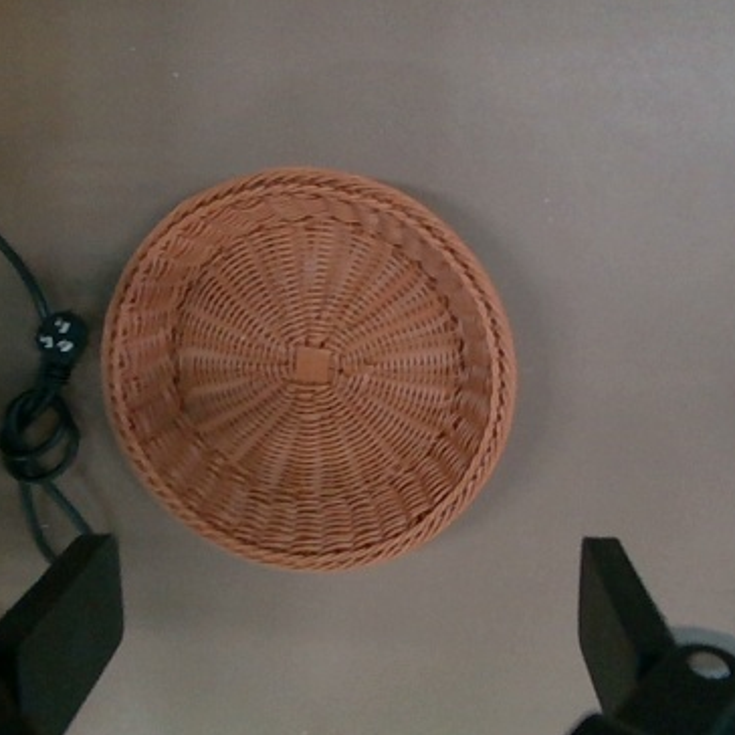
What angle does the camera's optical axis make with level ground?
~73°

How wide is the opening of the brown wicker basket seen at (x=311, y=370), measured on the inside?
~10.7 inches

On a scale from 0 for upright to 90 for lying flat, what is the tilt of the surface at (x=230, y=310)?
~89°

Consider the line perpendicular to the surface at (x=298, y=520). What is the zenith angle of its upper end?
~50°

